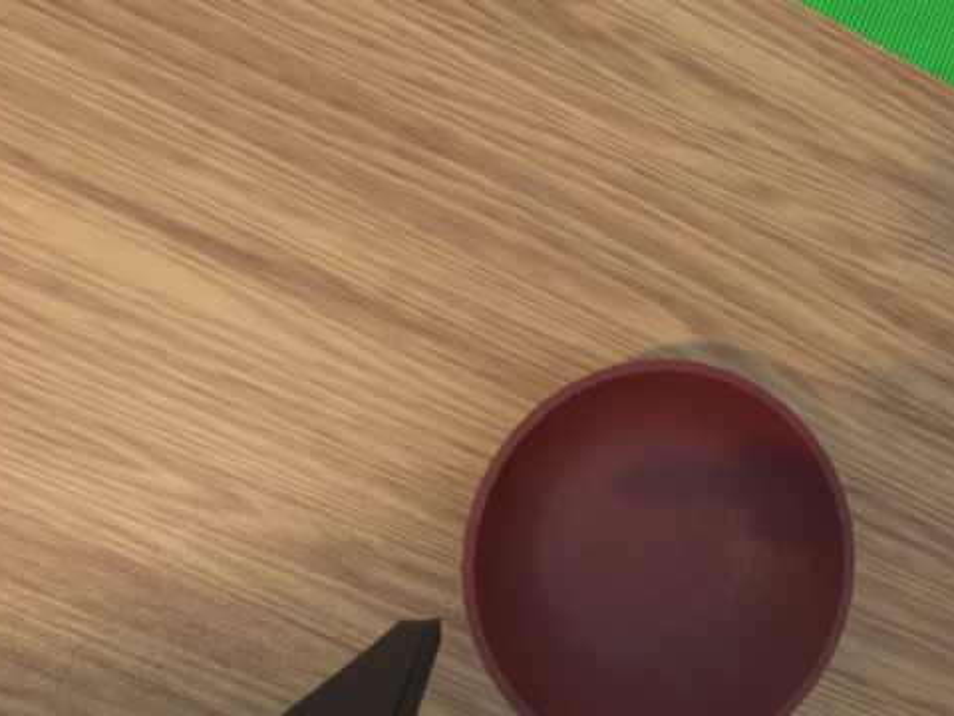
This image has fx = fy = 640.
Vertical offset of the spot at <446, 28> w.r.t. gripper axis, gripper frame. Answer in inches. Answer in a sentence.
The TCP, moving up or down in the tool frame to center on the spot at <446, 28>, needs to go 5.4 in up.
In gripper terms, how much left/right and up/down until the tool tip points at the spot at <587, 468>, in inches? Answer in a sentence.
Depth aside, aligning with the spot at <587, 468> needs a move of 1.0 in left and 0.2 in up.
If the hand keeps moving straight where it points, how far until the fingertips are level with the bowl seen at <658, 549>, in inches? Answer in a sentence.
In the gripper's forward direction, the gap from the tips to the bowl seen at <658, 549> measures 3.4 in.
So is the spot at <446, 28> left of the fingers, or right of them? Answer in a sentence.
In the photo, the spot at <446, 28> is found to the left of the gripper.
